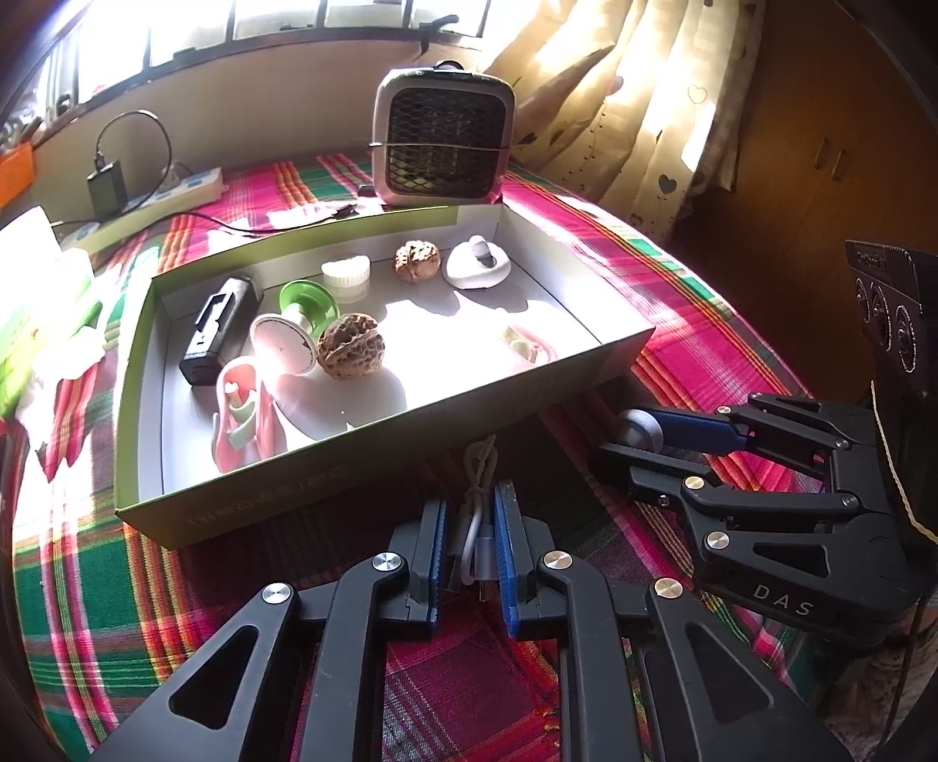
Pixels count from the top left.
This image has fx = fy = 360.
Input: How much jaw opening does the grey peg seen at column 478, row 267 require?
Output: 4 centimeters.
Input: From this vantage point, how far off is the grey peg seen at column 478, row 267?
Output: 20 centimeters.
